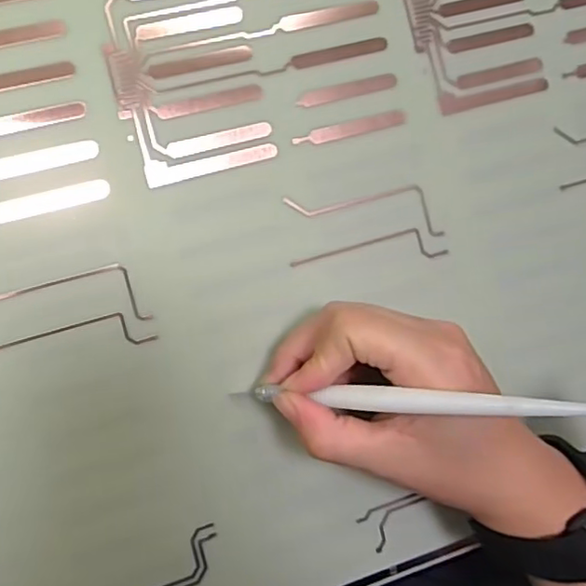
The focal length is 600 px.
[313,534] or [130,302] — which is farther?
[313,534]

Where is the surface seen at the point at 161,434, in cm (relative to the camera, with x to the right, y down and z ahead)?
(-6.3, 6.7, 27.8)

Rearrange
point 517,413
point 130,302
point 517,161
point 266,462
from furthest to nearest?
point 517,161 → point 266,462 → point 130,302 → point 517,413

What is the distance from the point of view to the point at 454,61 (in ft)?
1.101

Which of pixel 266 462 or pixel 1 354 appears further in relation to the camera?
pixel 266 462

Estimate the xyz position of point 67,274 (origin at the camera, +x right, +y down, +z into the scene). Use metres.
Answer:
(-0.104, -0.009, 0.260)

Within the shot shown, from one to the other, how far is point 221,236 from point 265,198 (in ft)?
0.095

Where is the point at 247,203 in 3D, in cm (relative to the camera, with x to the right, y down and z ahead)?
(-2.4, -4.4, 29.4)

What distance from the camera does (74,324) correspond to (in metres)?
0.259

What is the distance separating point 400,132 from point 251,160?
81mm

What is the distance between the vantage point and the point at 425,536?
0.333 metres

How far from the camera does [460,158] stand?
0.336 metres

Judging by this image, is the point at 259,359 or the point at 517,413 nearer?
the point at 517,413

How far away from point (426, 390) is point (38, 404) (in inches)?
6.47

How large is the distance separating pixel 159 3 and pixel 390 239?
0.535 feet

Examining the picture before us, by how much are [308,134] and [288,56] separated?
40mm

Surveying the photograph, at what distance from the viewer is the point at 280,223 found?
0.300m

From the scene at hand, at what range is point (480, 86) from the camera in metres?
0.342

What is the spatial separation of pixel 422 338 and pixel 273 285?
0.076 m

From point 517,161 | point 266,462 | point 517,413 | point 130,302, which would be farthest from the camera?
point 517,161

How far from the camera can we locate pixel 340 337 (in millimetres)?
256

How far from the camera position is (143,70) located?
27.1cm

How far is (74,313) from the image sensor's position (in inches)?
10.22
